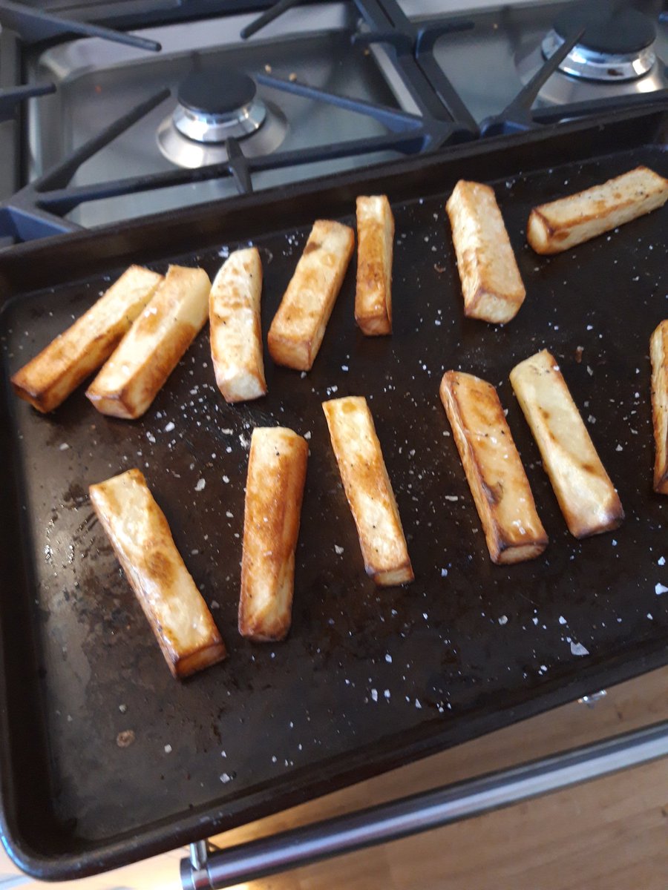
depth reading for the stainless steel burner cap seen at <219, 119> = 61.3 cm
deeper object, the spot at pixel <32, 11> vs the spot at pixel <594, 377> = The spot at pixel <32, 11>
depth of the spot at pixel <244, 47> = 68.6 cm
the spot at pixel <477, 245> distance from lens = 56.7 cm
